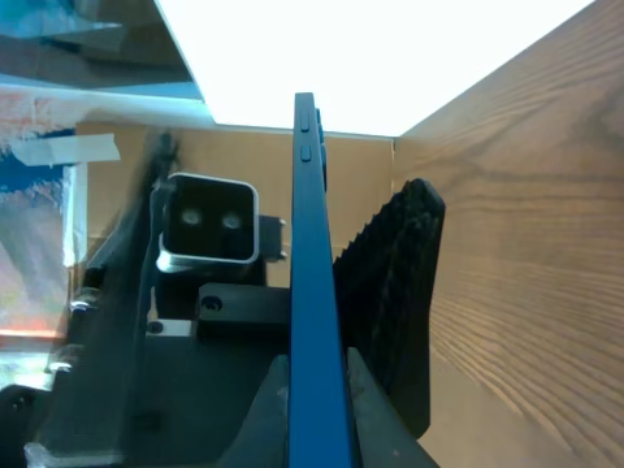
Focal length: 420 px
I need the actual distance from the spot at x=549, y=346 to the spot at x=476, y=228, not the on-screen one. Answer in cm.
17.0 cm
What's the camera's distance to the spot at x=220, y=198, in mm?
197 mm
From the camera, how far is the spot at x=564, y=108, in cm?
35.4 cm
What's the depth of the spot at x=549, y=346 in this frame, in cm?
35.9 cm
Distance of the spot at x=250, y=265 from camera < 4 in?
nope
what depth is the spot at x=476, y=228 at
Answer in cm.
49.5 cm
